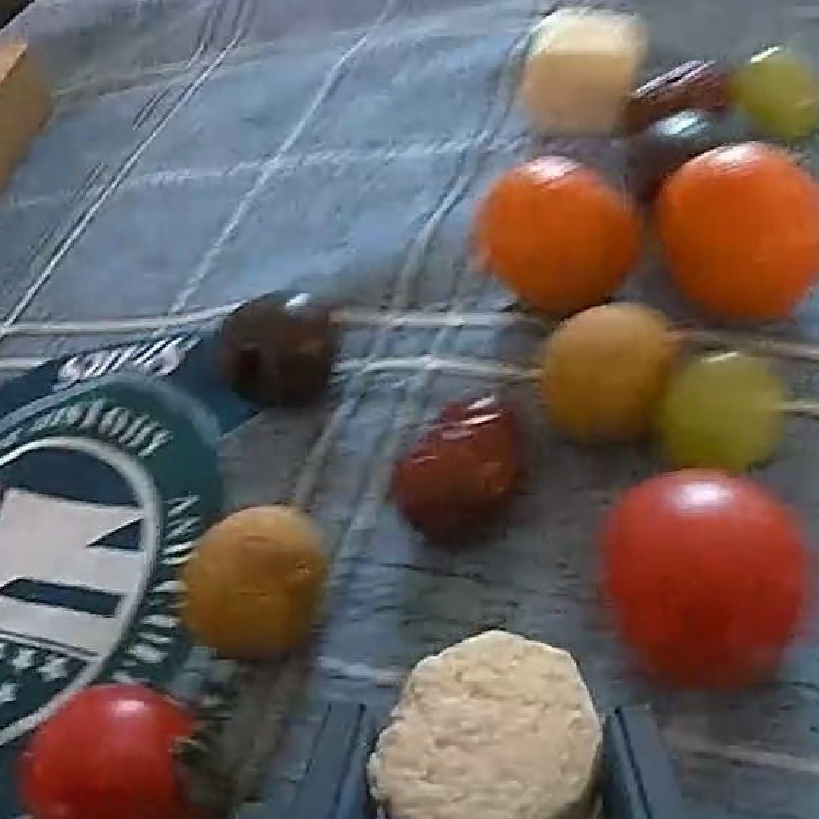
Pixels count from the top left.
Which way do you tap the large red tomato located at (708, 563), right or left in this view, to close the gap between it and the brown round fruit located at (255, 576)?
left
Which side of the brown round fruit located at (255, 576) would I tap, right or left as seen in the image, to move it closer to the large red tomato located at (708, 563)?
left
